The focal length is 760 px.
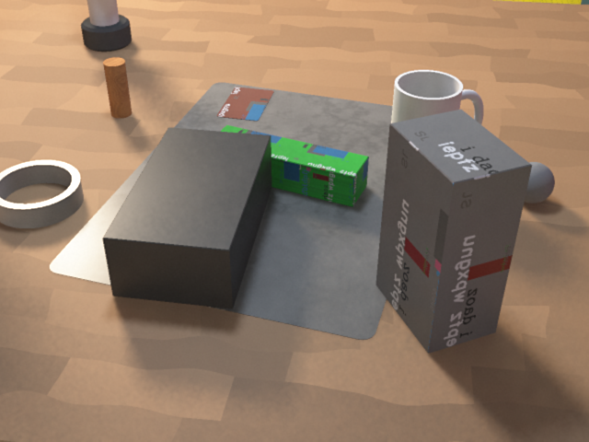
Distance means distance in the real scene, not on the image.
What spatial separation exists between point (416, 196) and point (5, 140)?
54.9cm

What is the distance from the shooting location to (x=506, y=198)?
0.550 m

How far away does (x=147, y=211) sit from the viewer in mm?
666

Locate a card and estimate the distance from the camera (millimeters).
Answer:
[246, 103], 975 millimeters

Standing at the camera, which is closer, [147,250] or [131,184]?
[147,250]

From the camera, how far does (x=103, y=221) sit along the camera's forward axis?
2.511 feet

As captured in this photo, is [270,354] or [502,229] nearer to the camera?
[502,229]

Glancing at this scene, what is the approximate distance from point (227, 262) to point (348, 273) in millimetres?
127

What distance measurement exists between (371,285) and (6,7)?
894 millimetres

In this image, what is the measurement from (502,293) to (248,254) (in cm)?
23.4

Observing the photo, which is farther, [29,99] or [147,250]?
[29,99]

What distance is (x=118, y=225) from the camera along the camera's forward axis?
2.129 feet

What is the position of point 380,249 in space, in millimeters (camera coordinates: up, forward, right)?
(-24, 659, 75)

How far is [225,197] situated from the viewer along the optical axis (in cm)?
68.4

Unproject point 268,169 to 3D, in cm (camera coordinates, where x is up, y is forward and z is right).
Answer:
(5.3, 78.0, -2.7)

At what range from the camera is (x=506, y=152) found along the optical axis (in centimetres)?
55.4

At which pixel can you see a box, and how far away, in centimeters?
(448, 226), 54.3 centimeters

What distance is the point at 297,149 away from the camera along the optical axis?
2.649 ft

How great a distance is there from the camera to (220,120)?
94.1 cm
